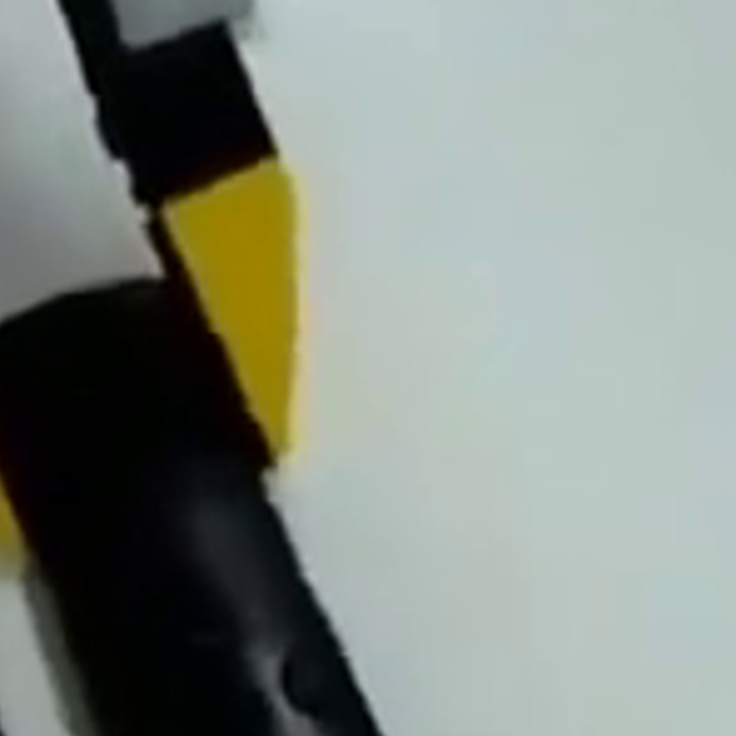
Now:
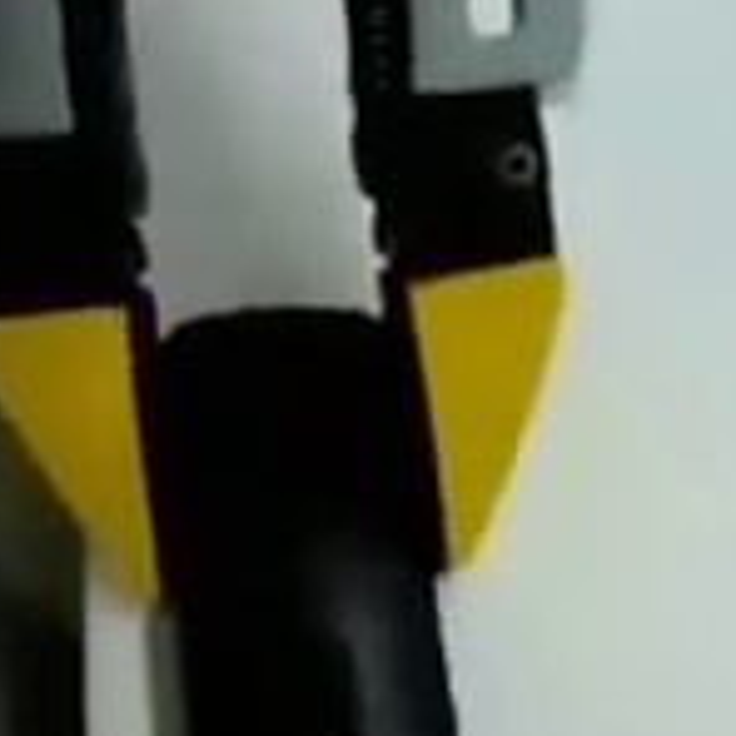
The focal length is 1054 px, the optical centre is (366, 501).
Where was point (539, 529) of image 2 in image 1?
[347, 409]
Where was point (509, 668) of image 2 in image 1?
[348, 532]
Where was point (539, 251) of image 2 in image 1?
[262, 153]
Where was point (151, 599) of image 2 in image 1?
[22, 568]
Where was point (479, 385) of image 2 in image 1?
[246, 280]
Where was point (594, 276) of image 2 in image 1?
[351, 195]
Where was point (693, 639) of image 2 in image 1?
[514, 466]
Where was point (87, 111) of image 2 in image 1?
out of view
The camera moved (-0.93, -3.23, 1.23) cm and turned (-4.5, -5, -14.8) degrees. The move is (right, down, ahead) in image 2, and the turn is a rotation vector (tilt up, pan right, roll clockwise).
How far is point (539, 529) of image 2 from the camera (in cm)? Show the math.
In image 1: (347, 409)
Lens distortion: small
With the camera's turn undone = (347, 409) rotated by (4.5, 5, 14.8) degrees = (474, 335)
Parallax in y = 335 - 529 = -194 px
Pixels from centre = 335 - 501 = -166 px
Depth = (focal length * move down - pixels from centre * move ahead) / parallax = (1054 * (-3.23) - (-166) * 1.23) / (-194) = (-3404.42 - (-204.18)) / (-194) = -3200.24 / (-194) = 16.5 cm
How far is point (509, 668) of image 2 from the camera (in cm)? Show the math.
In image 1: (348, 532)
Lens distortion: small
With the camera's turn undone = (348, 532) rotated by (4.5, 5, 14.8) degrees = (442, 456)
Parallax in y = 456 - 668 = -212 px
Pixels from centre = 456 - 501 = -45 px
Depth = (focal length * move down - pixels from centre * move ahead) / parallax = (1054 * (-3.23) - (-45) * 1.23) / (-212) = (-3404.42 - (-55.35)) / (-212) = -3349.07 / (-212) = 15.8 cm
